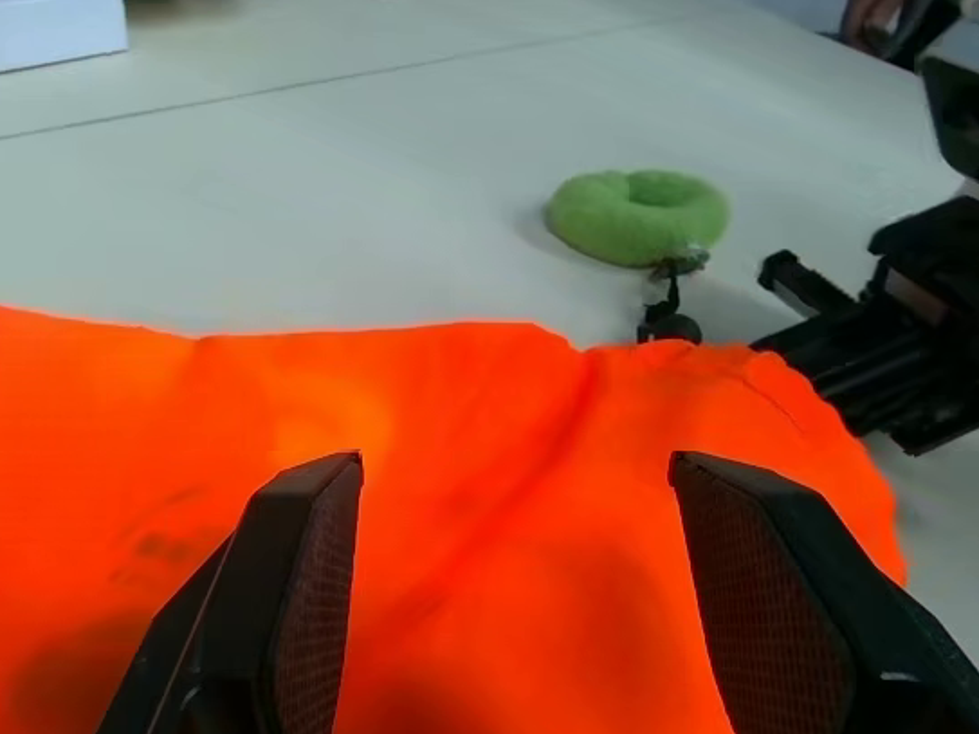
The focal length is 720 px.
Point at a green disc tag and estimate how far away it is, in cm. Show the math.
Location: (640, 211)
Opposite edges: (543, 215), (727, 223)
Span in the image = sqrt((727 - 543)^2 + (223 - 215)^2) = 184 px
True span ≈ 7.6 cm
Depth = focal length * true span / span in the image = 720 * 7.6 / 184 = 29.7 cm
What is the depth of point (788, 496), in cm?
7.9
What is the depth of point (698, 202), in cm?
29.2
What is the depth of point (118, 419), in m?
0.14
